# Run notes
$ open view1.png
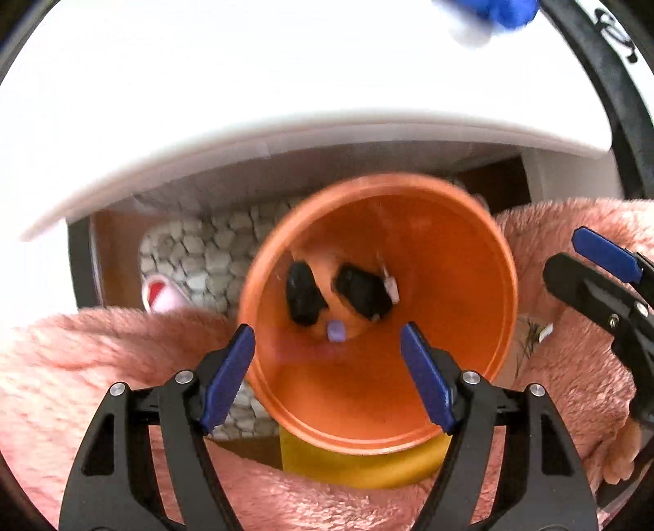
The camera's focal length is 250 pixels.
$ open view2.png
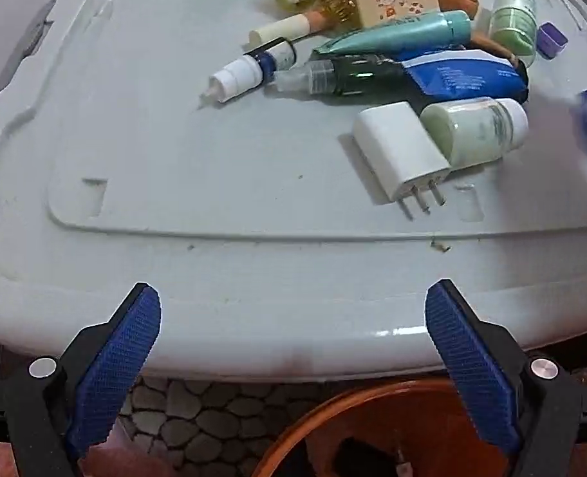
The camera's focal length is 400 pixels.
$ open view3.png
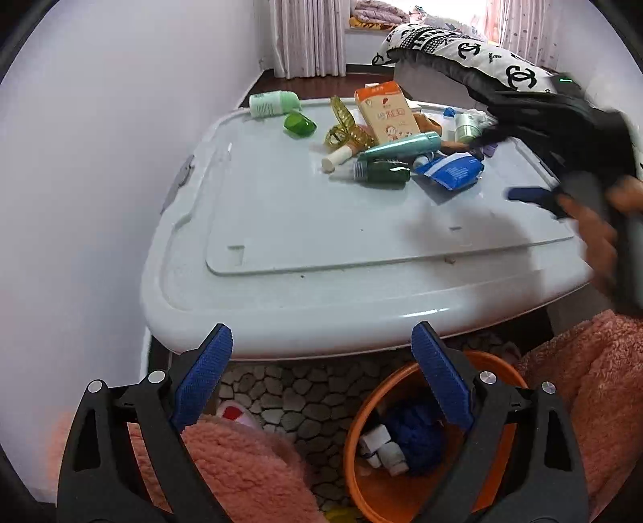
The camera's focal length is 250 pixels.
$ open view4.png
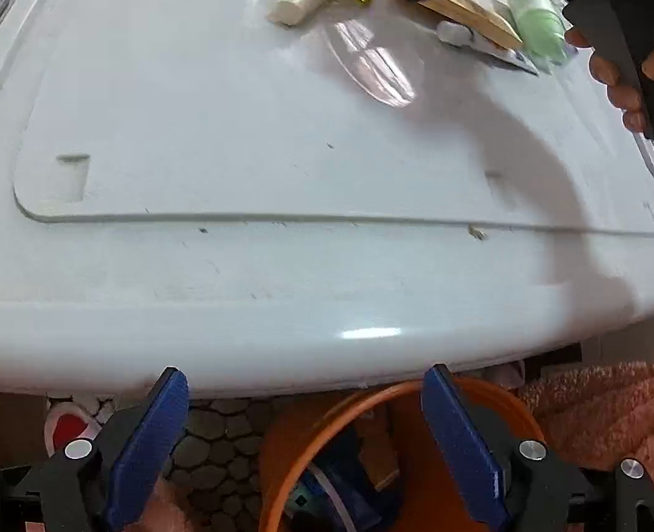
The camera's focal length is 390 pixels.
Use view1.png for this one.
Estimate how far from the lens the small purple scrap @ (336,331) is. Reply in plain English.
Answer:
The photo places the small purple scrap @ (336,331) at a depth of 41.6 cm.
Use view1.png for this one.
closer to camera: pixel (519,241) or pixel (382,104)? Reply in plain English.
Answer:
Depth-wise, of pixel (519,241) and pixel (382,104), the nearer is pixel (382,104).
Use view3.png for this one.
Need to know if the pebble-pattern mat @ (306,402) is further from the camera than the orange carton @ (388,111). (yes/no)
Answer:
yes
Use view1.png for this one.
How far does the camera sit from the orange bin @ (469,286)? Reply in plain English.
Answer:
The camera depth at the orange bin @ (469,286) is 25.2 cm.
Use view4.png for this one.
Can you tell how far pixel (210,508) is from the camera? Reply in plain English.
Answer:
The camera depth at pixel (210,508) is 39.8 cm.
